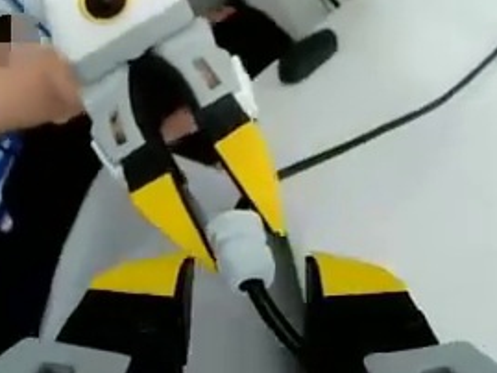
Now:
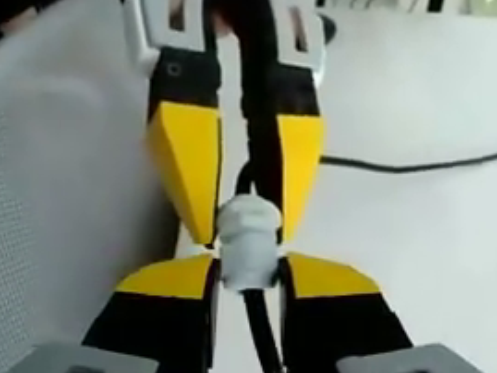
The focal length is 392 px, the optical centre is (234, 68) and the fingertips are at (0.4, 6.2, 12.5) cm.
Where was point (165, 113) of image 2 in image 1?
[136, 199]
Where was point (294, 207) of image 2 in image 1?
[267, 203]
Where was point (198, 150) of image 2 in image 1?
[168, 208]
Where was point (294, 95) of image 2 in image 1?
[224, 120]
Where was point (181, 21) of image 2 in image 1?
[123, 135]
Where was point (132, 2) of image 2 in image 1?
[94, 148]
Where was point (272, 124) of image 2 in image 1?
[218, 155]
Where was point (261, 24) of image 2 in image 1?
[181, 93]
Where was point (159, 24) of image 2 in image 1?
[112, 149]
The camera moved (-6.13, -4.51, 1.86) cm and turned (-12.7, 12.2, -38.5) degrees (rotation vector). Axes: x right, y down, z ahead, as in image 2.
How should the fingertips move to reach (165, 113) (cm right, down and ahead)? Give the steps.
In image 1: (136, 199)
Lens distortion: significant, but it mostly cancels in the depth
Corrected for the turn = (136, 199) rotated by (12.7, -12.2, 38.5) degrees = (13, -1)
Shift in x = 13 - 165 = -152 px
Pixels from centre = 13 - 234 = -221 px
Depth = (focal length * move right - pixels from centre * move ahead) / shift = (392 * (-6.13) - (-221) * 1.86) / (-152) = (-2402.96 - (-411.06)) / (-152) = -1991.9 / (-152) = 13.1 cm
Right of the camera = (x - centre x) * depth / focal length = (165 - 234) * 13.1 / 392 = -2.3 cm
Down from the camera = (y - centre y) * depth / focal length = (113 - 68) * 13.1 / 392 = 1.5 cm
Offset = (right, down, depth) - fingertips = (-2.3, 1.5, 13.1) - (0.4, 6.2, 12.5) = (-2.7, -4.7, 0.6) cm
Would the fingertips close on that exact spot? no
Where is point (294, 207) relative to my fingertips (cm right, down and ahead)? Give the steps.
In image 1: (267, 203)
Lens distortion: small
Corrected for the turn = (267, 203) rotated by (12.7, -12.2, 38.5) degrees = (128, 84)
Shift in x = 128 - 294 = -166 px
Pixels from centre = 128 - 234 = -106 px
Depth = (focal length * move right - pixels from centre * move ahead) / shift = (392 * (-6.13) - (-106) * 1.86) / (-166) = (-2402.96 - (-197.16)) / (-166) = -2205.8 / (-166) = 13.3 cm
Right of the camera ≈ 2.2 cm
Down from the camera ≈ 5.0 cm
Offset = (right, down, depth) - fingertips = (2.2, 5.0, 13.3) - (0.4, 6.2, 12.5) = (1.8, -1.2, 0.8) cm
Would the fingertips close on that exact spot? maybe
